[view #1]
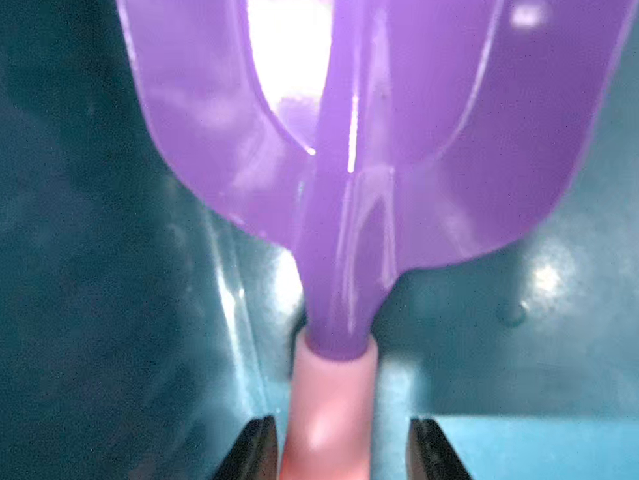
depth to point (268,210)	8.3 centimeters
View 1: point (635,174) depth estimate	7.4 centimeters
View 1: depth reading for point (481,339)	9.5 centimeters
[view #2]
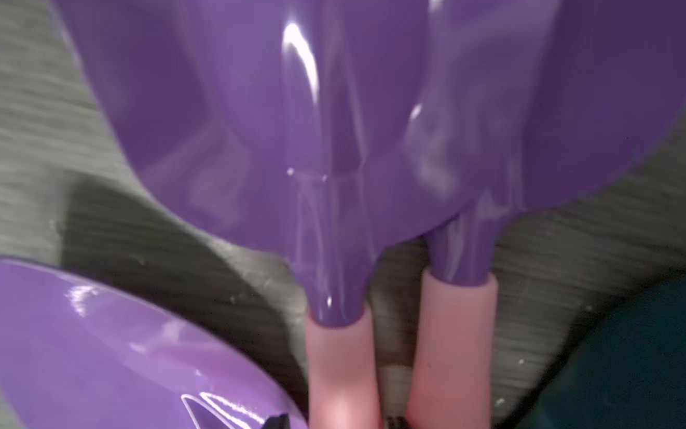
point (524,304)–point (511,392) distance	3.5 centimeters
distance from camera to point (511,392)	11.4 centimeters
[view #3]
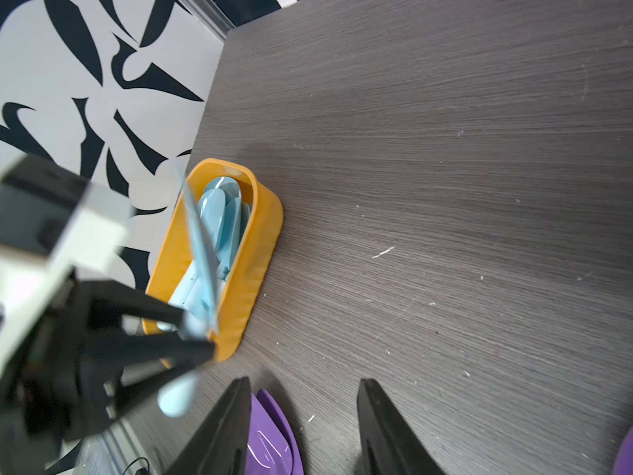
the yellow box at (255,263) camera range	31.5 centimeters
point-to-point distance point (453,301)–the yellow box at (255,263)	20.9 centimeters
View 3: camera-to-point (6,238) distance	10.1 centimeters
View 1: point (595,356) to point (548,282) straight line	2.0 centimeters
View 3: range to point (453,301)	22.6 centimeters
